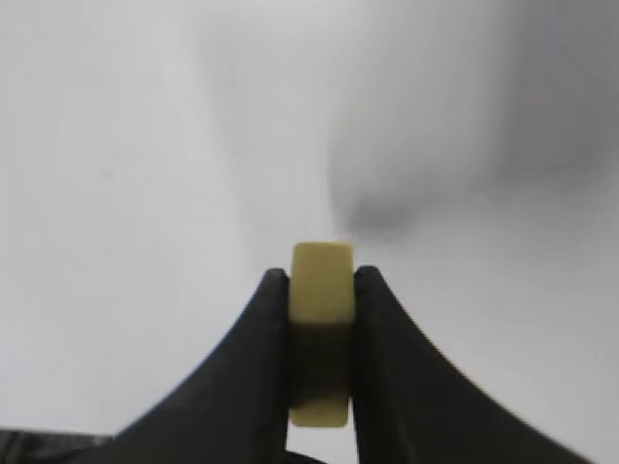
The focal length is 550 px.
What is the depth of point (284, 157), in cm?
13.9
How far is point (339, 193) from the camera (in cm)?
14.3
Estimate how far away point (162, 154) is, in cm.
14.4
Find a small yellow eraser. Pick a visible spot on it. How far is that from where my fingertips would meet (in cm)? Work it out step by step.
Where the fingertips would meet: pixel (324, 312), depth ≈ 12.1 cm
Small yellow eraser: pixel (323, 268), depth ≈ 10.6 cm
Forward = object depth − fingertip depth = 10.6 − 12.1 = -1.5 cm
Right of the fingertips ≈ 0.0 cm
Down from the fingertips ≈ -1.2 cm
Total distance = √(forward² + right² + down²) = √((-1.5)² + 0.0² + (-1.2)²) = 1.9 cm
